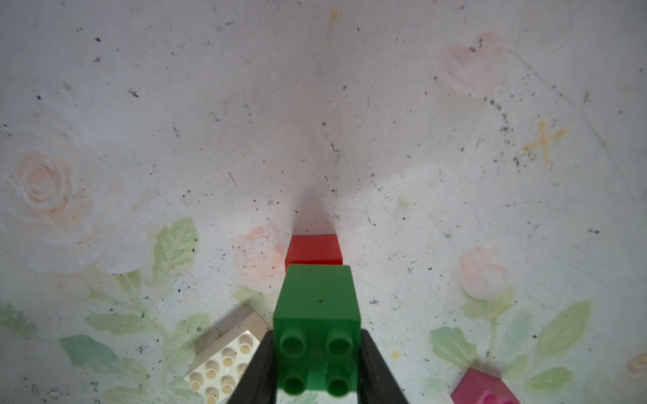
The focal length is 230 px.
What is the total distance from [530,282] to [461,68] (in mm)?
152

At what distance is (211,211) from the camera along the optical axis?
0.511 ft

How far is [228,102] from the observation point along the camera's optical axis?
14.0cm

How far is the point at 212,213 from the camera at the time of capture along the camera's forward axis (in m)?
0.156

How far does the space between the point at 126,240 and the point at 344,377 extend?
17.0 centimetres

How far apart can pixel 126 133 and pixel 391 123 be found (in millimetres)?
168

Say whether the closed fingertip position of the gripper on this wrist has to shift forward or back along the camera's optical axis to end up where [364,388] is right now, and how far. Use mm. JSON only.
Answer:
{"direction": "back", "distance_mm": 18}

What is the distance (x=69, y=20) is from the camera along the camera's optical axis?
130mm

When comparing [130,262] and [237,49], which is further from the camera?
[130,262]

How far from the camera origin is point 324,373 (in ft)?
0.271

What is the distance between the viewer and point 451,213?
0.157m

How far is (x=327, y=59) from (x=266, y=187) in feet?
0.270

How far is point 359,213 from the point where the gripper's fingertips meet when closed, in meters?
0.083

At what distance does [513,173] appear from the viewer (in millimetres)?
150

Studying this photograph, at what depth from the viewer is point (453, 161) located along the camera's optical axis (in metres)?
0.148

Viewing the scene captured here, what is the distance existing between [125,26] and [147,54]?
1.7cm

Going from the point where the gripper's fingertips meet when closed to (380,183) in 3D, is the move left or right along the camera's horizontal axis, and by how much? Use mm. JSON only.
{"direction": "right", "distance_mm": 41}

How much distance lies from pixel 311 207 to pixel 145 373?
191 millimetres

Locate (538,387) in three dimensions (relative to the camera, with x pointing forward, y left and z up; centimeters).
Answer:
(19.2, -18.8, -14.0)

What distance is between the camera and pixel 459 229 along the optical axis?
0.522 ft

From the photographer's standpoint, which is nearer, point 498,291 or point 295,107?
point 295,107

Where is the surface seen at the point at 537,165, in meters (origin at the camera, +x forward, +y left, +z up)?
(0.149, -0.145, 0.028)

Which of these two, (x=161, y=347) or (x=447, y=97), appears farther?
(x=161, y=347)

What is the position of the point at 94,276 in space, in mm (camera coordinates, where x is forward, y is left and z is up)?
(166, 164, -45)

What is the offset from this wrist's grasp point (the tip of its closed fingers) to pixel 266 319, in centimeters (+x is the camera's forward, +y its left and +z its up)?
(8.0, 4.0, -2.8)
